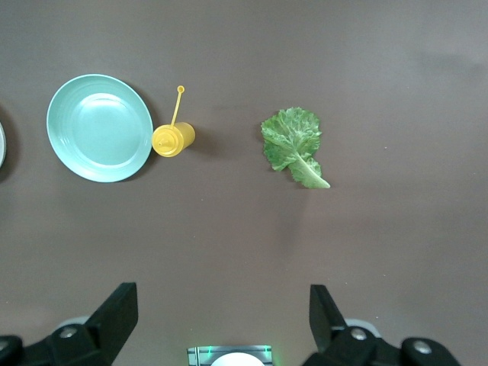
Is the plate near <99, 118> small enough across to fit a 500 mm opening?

yep

